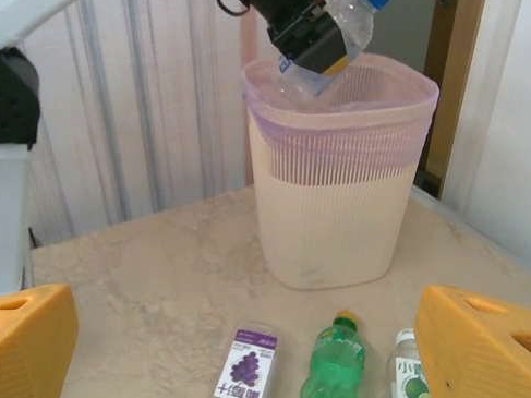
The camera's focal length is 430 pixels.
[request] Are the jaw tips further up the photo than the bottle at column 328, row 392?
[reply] yes
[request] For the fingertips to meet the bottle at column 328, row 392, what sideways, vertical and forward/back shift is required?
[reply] right by 88 millimeters, then down by 362 millimeters, then forward by 222 millimeters
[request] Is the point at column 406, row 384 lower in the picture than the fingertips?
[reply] yes
